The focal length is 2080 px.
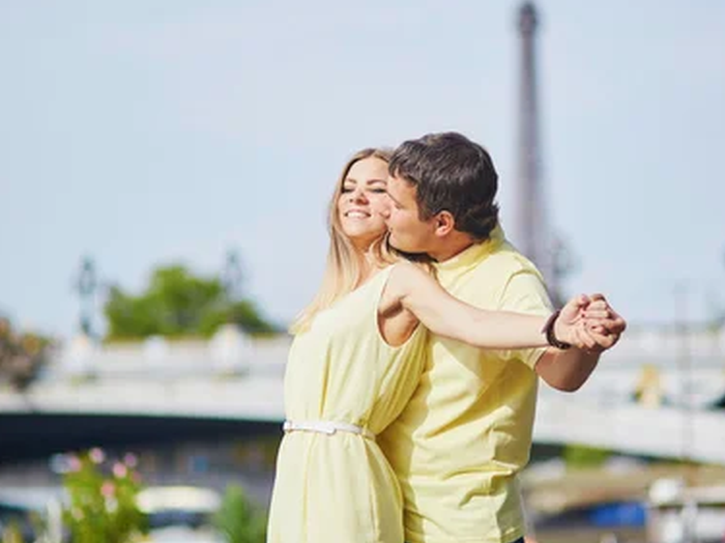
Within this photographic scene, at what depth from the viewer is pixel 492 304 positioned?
4020mm

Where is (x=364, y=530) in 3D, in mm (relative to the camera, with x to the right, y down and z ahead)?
(4, 481, 3859)

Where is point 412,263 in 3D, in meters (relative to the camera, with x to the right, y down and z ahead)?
(0.10, -0.02, 4.11)

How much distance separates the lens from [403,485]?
4.02m

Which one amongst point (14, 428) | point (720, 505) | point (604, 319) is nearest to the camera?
point (604, 319)

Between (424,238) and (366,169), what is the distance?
1.12 ft

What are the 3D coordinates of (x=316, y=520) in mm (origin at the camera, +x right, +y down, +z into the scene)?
(-87, 467, 3894)

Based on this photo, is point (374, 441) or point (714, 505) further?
point (714, 505)

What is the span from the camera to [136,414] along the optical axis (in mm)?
52222

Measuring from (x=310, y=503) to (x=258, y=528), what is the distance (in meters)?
9.43

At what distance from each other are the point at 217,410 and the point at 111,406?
141 inches

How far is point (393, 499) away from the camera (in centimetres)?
392

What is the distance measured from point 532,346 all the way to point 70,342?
51.6 m

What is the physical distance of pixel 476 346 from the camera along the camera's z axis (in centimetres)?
390

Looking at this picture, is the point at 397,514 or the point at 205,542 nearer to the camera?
the point at 397,514

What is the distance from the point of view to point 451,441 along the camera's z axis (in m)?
3.98

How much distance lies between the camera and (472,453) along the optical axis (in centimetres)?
396

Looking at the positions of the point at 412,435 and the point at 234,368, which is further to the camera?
the point at 234,368

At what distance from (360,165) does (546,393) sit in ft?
129

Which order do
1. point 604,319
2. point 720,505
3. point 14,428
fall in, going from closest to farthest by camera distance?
point 604,319 < point 720,505 < point 14,428

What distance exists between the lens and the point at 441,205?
403 cm

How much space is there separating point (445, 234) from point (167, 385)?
4768 centimetres

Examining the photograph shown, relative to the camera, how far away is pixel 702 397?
42.8m
